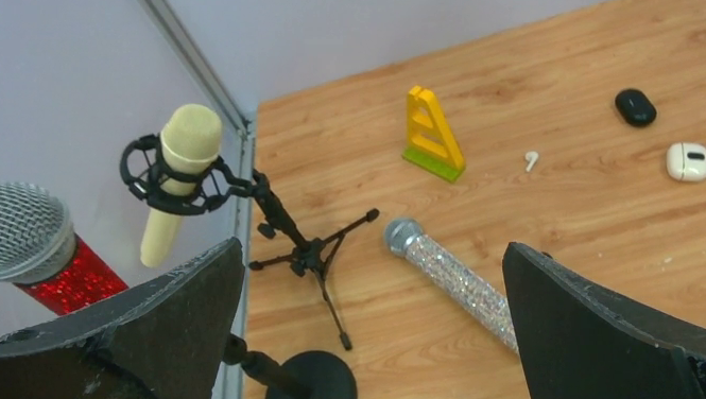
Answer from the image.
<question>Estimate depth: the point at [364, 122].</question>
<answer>approximately 0.776 m</answer>
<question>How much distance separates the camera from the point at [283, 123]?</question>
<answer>approximately 0.837 m</answer>
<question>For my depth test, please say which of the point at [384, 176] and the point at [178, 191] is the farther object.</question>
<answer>the point at [384, 176]</answer>
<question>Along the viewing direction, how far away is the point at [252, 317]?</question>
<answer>approximately 0.620 m</answer>
